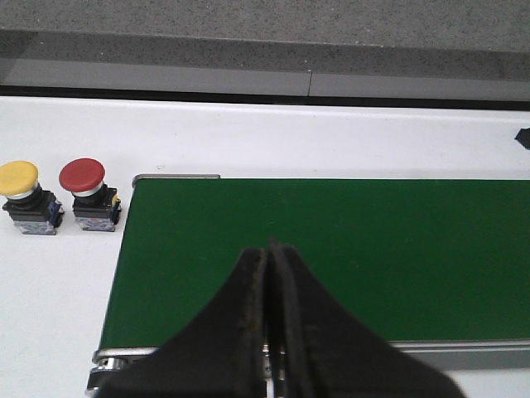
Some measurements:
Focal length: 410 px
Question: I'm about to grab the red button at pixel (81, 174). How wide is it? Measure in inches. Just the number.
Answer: 1.4

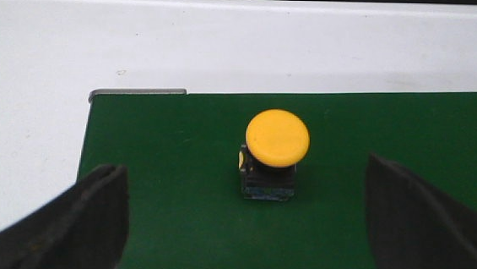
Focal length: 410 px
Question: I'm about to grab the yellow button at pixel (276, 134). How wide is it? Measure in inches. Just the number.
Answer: 1.6

